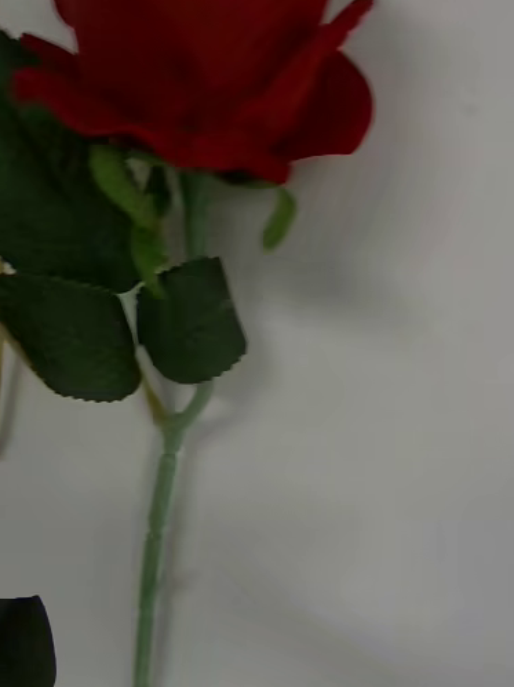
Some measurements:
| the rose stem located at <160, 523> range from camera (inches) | 7.4 |
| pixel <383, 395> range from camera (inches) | 6.4 |
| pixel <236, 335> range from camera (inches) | 6.0 |
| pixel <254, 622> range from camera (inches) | 7.5 |
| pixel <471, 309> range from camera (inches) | 5.9 |
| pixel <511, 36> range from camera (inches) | 5.2 |
